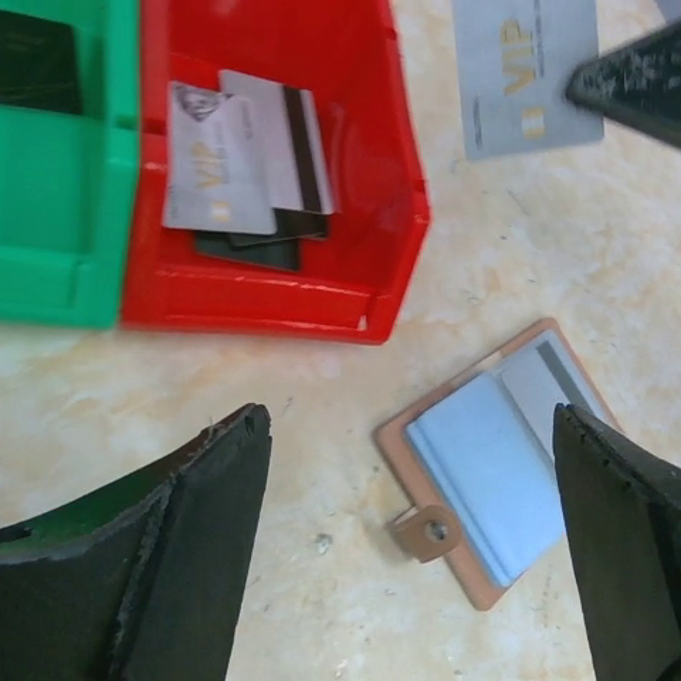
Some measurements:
Operator: Suppose something hits the grey-striped credit card near (285, 107) on the side next to the silver-grey credit card near (522, 39). Does the grey-striped credit card near (285, 107) move right or left in the image?
Robot: left
Operator: If x runs from the photo's left edge rightward, is the silver-grey credit card near (522, 39)'s x minus the grey-striped credit card near (285, 107)'s x negative?
Robot: no
Operator: A gripper starting at the camera moves straight at a fixed speed. Which of the silver-grey credit card near (522, 39) or the grey-striped credit card near (285, 107) takes less time to reach?
Robot: the silver-grey credit card
Operator: Towing the grey-striped credit card near (285, 107) and the silver-grey credit card near (522, 39) away from the lens together, is the silver-grey credit card near (522, 39) the trailing one?
Robot: yes
